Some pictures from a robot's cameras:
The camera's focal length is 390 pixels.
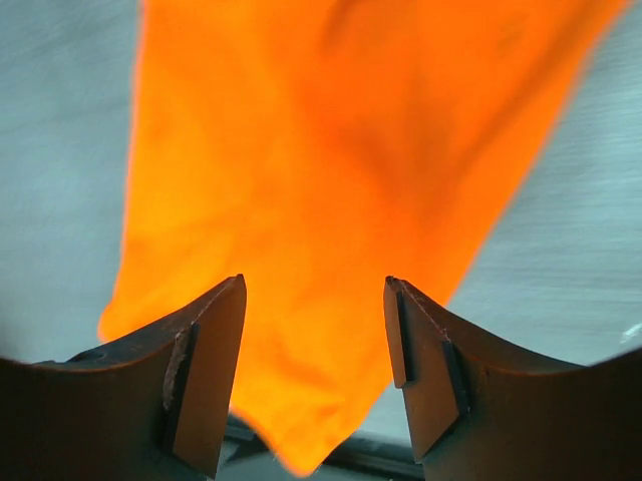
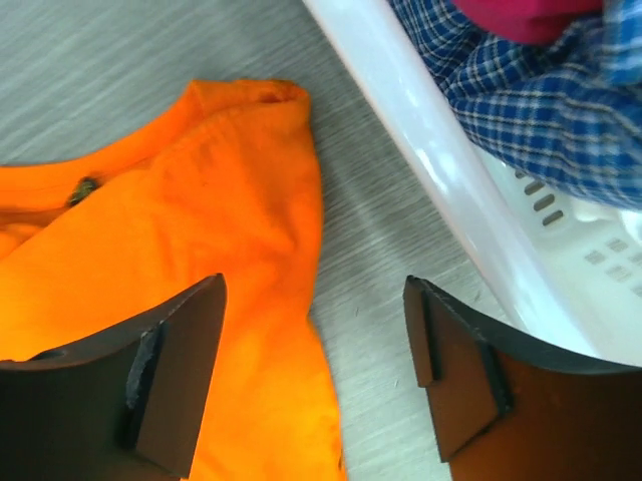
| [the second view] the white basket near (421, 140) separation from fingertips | 8 cm |
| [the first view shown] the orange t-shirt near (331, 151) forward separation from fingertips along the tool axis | 7 cm |
